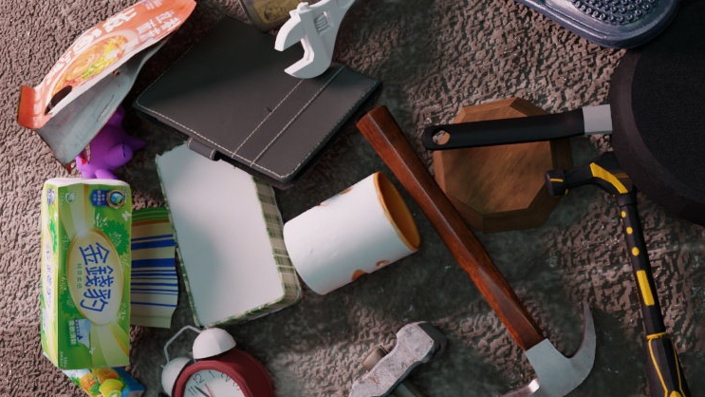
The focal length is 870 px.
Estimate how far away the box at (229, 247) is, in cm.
91.6
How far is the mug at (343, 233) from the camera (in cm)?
83.0
